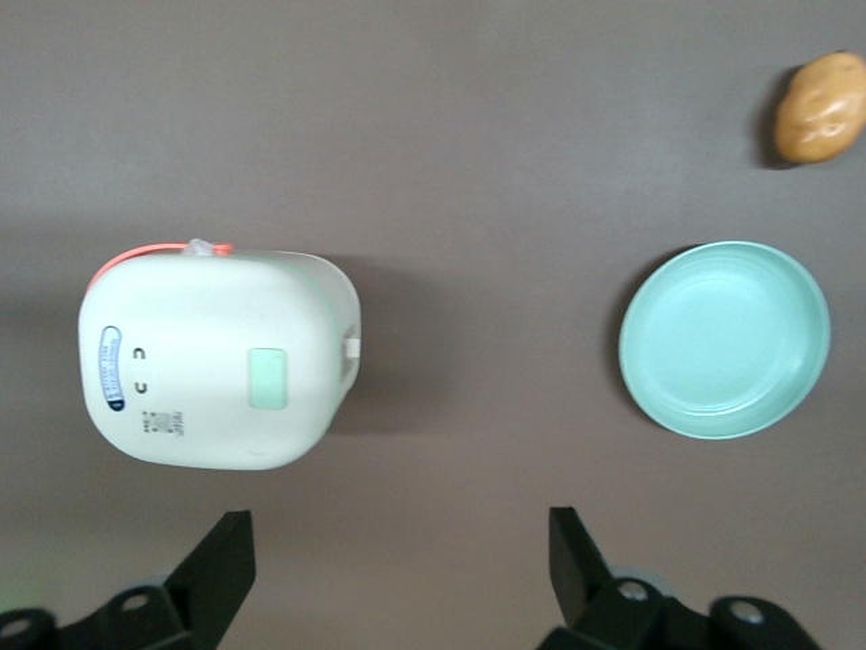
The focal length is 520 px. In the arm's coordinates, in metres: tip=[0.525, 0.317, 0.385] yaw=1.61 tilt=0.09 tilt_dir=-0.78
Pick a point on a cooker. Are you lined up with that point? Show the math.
Cooker: pixel (218, 360)
Going straight down, the gripper lands at: (456, 305)
Error right in the picture ≈ -0.161 m
Error up in the picture ≈ -0.010 m
Picture right, in the arm's axes = (cos(yaw), sin(yaw)) = (cos(1.61), sin(1.61)) = (-0.039, 0.999)
Picture up, in the arm's axes = (-sin(yaw), cos(yaw)) = (-0.999, -0.039)
Move = error right × picture right + error up × picture up = -0.161 × (-0.039, 0.999) + (-0.010) × (-0.999, -0.039) = (0.016, -0.160) m
Goal = tip + move = (0.525, 0.317) + (0.016, -0.160) = (0.541, 0.157) m
Length of the move = √(0.016² + (-0.160)²) = 0.161 m
Lined up (within 0.02 m)? 0.161 ≥ 0.02, so no
